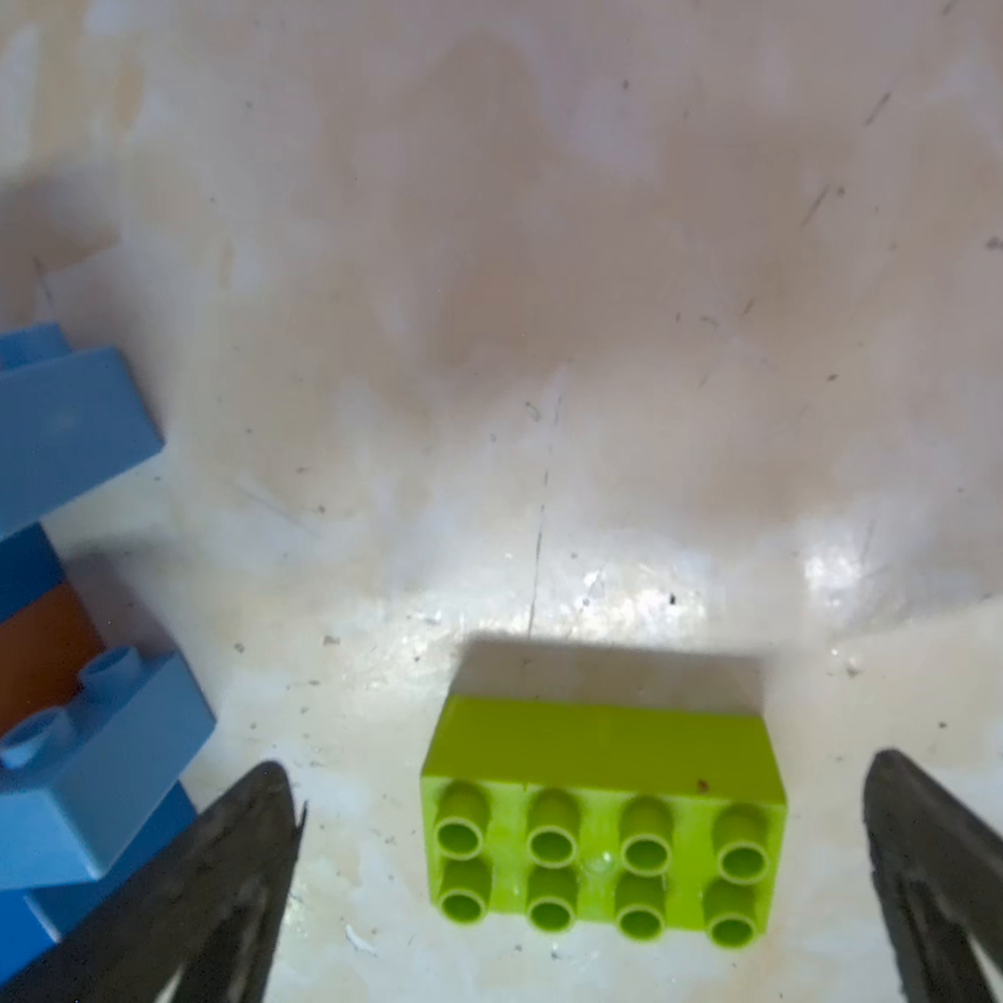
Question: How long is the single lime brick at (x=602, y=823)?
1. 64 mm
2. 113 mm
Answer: 1. 64 mm

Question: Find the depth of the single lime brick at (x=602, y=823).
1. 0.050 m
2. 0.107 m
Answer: 2. 0.107 m

